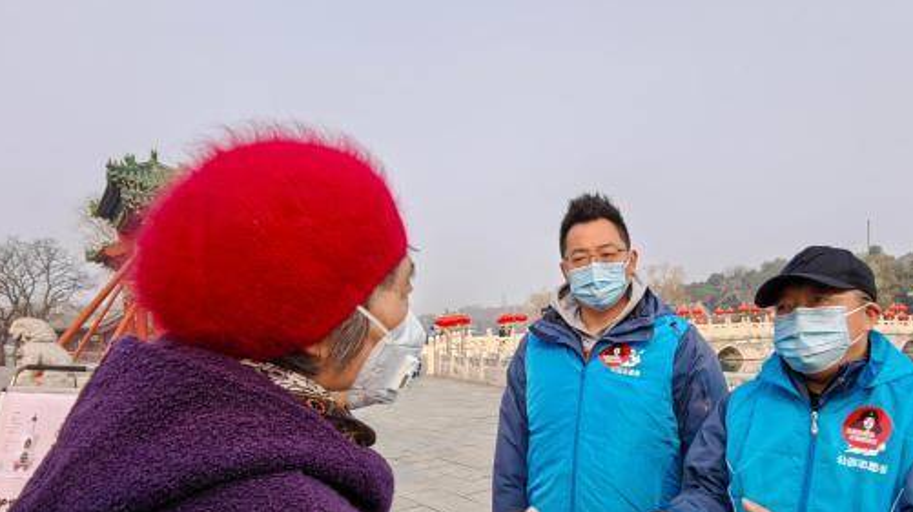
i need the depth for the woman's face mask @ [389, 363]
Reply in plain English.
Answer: 0.822 m, roughly.
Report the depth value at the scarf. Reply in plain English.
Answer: 0.714 m or so.
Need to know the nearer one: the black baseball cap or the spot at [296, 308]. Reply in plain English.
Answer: The spot at [296, 308] is closer.
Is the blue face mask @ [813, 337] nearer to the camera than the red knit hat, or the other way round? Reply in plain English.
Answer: The red knit hat, I think.
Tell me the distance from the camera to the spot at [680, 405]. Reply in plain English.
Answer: 1.483 m from the camera.
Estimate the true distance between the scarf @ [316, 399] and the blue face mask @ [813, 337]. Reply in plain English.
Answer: Just about 0.852 m.
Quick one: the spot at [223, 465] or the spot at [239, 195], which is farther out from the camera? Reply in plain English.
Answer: The spot at [239, 195], it's more distant.
